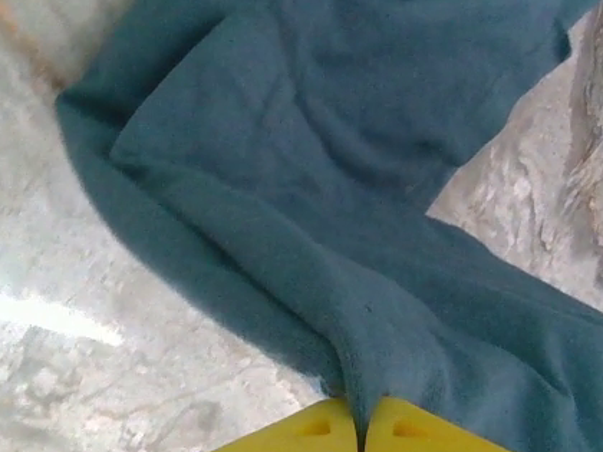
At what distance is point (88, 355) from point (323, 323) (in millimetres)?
164

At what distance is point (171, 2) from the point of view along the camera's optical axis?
0.615 feet

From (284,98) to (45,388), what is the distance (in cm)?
14.9

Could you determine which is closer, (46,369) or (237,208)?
(237,208)

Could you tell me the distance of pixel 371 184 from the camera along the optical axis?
27.2 centimetres

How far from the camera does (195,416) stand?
288 mm

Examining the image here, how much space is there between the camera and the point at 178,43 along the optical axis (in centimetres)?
19.5

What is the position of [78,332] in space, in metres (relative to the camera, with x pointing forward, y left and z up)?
(0.229, 0.087, -0.042)

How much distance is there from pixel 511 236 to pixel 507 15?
0.181 m

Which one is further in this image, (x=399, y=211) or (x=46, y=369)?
(x=399, y=211)

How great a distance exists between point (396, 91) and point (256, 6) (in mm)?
84

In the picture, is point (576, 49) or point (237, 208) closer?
point (237, 208)

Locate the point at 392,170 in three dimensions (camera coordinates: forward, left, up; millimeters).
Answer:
(276, -45, 28)

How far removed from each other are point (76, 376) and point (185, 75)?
131 millimetres

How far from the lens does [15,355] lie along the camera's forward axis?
218 mm

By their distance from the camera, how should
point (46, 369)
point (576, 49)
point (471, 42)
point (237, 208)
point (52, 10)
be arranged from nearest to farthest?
point (237, 208) < point (52, 10) < point (46, 369) < point (471, 42) < point (576, 49)

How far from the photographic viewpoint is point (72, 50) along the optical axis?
185 mm

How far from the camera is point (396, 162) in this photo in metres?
0.276

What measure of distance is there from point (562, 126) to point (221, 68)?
0.279 m

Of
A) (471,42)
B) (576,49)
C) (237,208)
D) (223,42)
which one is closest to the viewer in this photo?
(237,208)

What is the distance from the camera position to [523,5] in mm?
273

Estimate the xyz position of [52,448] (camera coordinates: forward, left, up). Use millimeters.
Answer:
(245, 104, -93)

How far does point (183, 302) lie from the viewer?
0.829ft
